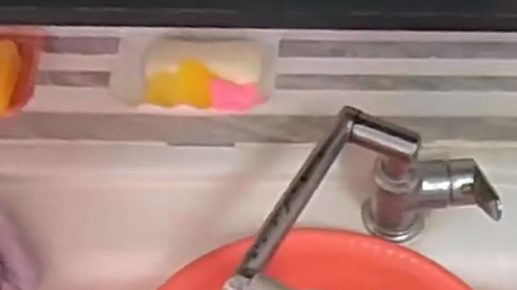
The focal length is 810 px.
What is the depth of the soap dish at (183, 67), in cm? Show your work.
Opposite edges: (111, 68), (274, 73)
Real size ~ 13.1 cm
Size in pixels = sqrt((274 - 111)**2 + (73 - 68)**2) = 163 px
Distance = focal length * real size / size in pixels = 810 * 13.1 / 163 = 65.1 cm
